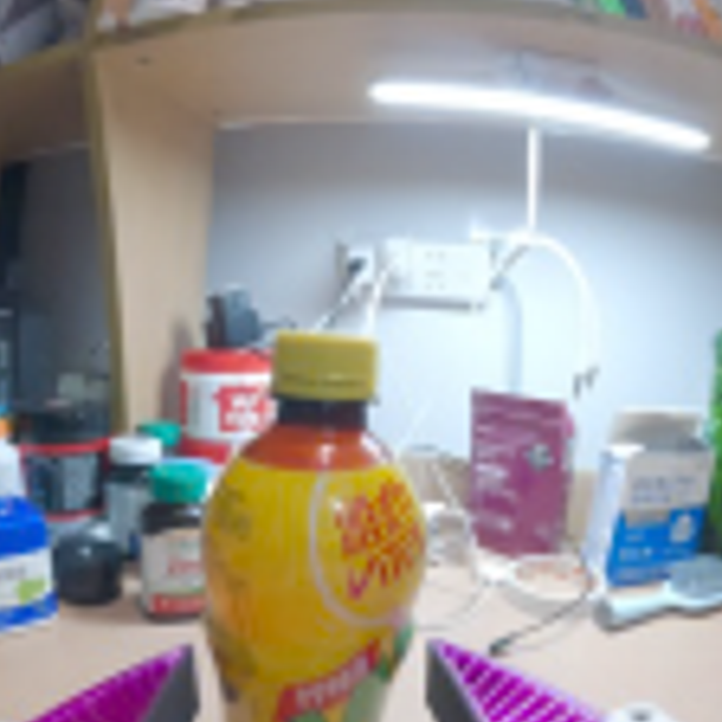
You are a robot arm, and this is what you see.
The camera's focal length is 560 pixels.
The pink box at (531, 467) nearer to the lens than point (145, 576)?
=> Nope.
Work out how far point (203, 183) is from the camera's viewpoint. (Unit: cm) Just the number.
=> 62.5
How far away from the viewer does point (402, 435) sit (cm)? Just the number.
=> 73.5
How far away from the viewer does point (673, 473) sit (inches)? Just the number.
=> 17.9
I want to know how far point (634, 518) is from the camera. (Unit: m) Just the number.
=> 0.453
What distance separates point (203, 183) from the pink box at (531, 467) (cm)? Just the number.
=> 47.7
